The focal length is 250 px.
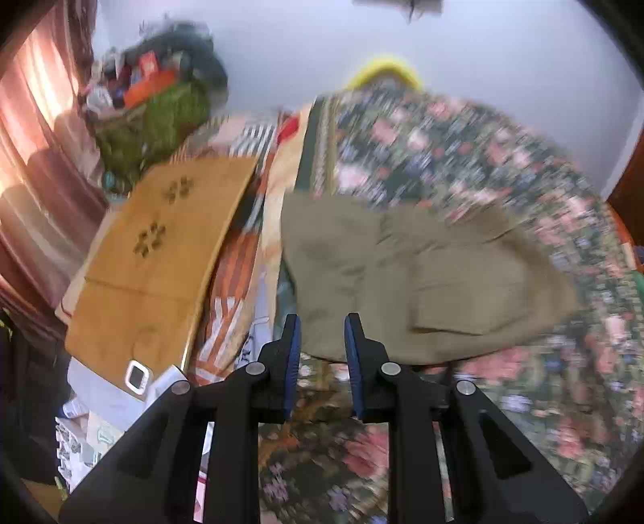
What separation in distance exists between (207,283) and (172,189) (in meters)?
0.28

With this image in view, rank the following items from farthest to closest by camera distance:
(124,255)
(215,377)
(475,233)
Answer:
(124,255), (215,377), (475,233)

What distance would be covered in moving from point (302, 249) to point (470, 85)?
4.476 ft

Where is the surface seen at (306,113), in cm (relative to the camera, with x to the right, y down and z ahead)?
(-3.9, -33.3, 49.5)

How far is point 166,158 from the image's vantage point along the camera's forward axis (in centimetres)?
98.7

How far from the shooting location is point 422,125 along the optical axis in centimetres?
42.6

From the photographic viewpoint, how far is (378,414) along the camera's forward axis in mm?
63

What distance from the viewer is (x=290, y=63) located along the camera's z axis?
965mm

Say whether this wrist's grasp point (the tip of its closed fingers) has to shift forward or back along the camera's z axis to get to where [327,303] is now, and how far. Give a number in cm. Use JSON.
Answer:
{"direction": "forward", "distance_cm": 11.7}

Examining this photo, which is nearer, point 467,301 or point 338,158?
point 467,301

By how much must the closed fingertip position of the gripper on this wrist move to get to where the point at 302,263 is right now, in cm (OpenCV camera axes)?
(-2.2, -3.0, 12.7)

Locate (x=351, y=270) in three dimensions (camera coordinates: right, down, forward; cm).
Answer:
(3.0, 1.1, 26.2)

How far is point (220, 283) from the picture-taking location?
14.28 inches

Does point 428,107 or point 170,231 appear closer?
point 170,231

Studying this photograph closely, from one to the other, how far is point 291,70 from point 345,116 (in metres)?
0.91

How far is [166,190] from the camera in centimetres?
45.7

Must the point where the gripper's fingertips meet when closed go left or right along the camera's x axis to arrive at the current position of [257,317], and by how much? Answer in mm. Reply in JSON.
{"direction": "left", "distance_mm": 89}

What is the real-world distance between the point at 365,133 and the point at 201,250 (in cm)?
35.8

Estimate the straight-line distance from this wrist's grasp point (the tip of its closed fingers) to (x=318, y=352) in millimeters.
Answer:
120

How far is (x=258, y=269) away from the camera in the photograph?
39.0 centimetres

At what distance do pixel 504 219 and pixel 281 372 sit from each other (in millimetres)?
298

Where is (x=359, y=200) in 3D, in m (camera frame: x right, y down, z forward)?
(0.052, -0.085, 0.346)

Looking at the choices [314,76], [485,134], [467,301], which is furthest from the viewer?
[314,76]

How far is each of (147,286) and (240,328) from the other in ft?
0.58

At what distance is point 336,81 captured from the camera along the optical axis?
1039mm

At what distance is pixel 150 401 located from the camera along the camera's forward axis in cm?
20.2

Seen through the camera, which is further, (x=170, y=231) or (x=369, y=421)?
(x=170, y=231)
